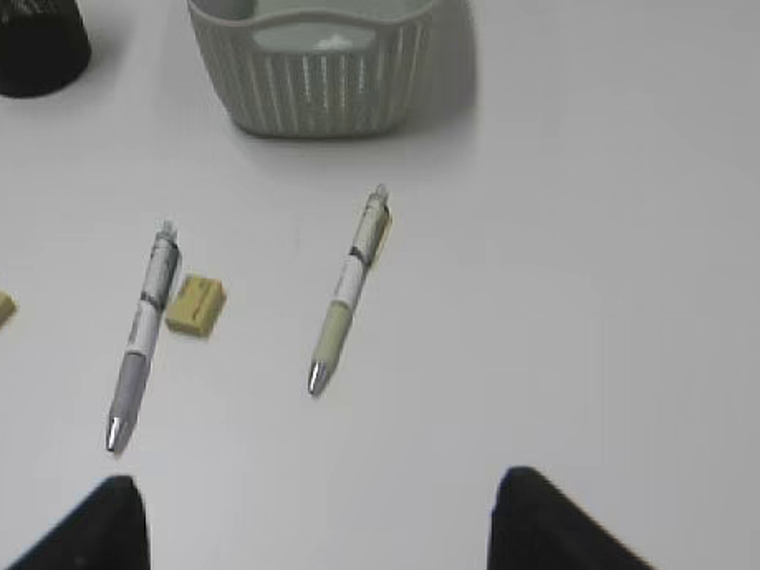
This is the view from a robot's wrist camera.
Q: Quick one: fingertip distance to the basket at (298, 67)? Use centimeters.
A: About 38.4 cm
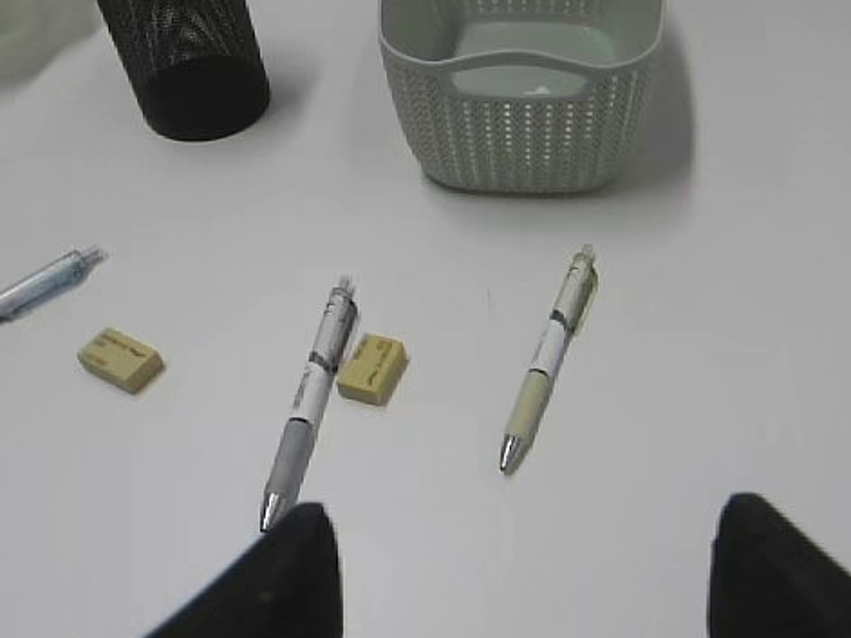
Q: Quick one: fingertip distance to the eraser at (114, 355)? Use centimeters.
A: About 35.7 cm
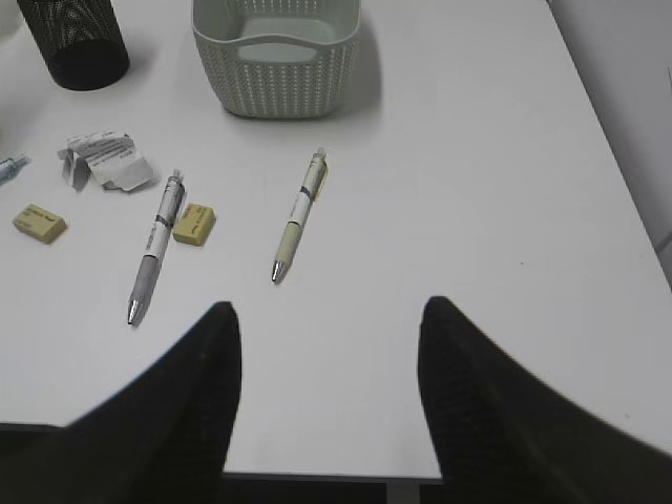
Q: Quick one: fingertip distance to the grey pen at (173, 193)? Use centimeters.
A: About 33.7 cm
